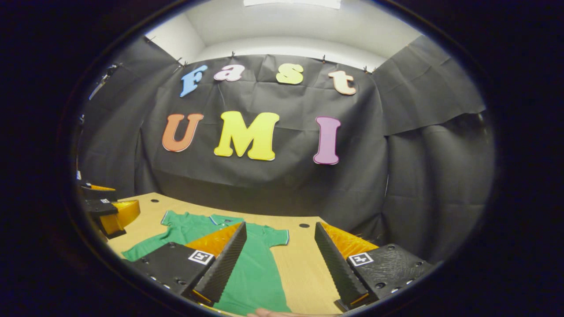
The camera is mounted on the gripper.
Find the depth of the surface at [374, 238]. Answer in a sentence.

I'd say 24.7 in.

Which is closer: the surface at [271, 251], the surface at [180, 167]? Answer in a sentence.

That would be the surface at [271, 251].

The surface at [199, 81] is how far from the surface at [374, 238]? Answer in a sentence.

It's about 71.2 in.

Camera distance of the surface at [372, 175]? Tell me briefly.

Depth: 28.4 in.

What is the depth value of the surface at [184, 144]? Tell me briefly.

Roughly 28.8 in from the viewpoint.

